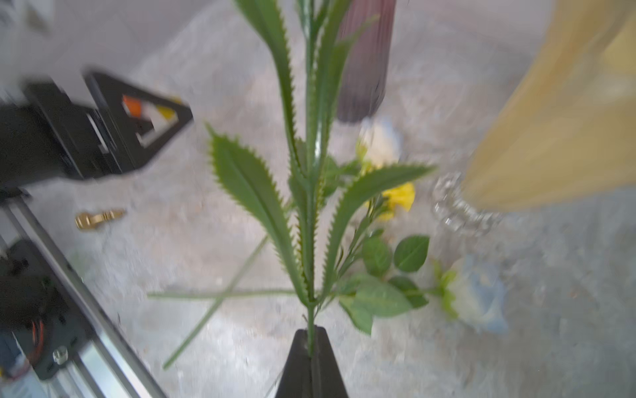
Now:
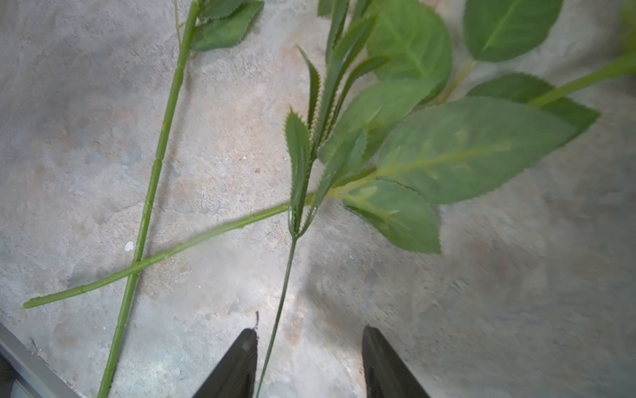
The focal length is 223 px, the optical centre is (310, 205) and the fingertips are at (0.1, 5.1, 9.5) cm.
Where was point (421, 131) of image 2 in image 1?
[373, 287]
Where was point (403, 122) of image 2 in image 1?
[368, 281]
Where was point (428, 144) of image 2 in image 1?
[374, 293]
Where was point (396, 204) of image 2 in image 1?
[358, 309]
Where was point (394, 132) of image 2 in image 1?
[364, 283]
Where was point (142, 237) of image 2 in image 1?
[234, 281]
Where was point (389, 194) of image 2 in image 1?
[357, 305]
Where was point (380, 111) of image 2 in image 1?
[362, 275]
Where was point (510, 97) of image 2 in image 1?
[402, 287]
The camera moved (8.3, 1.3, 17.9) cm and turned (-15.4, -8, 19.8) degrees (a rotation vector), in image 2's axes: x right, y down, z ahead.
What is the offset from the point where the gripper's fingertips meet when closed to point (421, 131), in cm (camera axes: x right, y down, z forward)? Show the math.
In image 1: (373, 287)
Lens distortion: small, but non-square pixels can throw off triangulation
Depth ≈ 9.3 cm
Right of the camera ≈ 4.6 cm
Down from the camera ≈ -2.9 cm
From the fingertips = (right, down, depth) − fingertips = (4.6, -2.9, 9.3) − (0.1, 5.1, 9.5) = (4.5, -8.0, -0.2) cm
Between the fingers? no
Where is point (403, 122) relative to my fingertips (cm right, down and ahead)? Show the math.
In image 1: (368, 281)
Lens distortion: small, but non-square pixels can throw off triangulation
Depth ≈ 9.6 cm
Right of the camera ≈ 4.0 cm
Down from the camera ≈ -3.4 cm
From the fingertips = (right, down, depth) − fingertips = (4.0, -3.4, 9.6) − (0.1, 5.1, 9.5) = (3.9, -8.5, 0.1) cm
Between the fingers? no
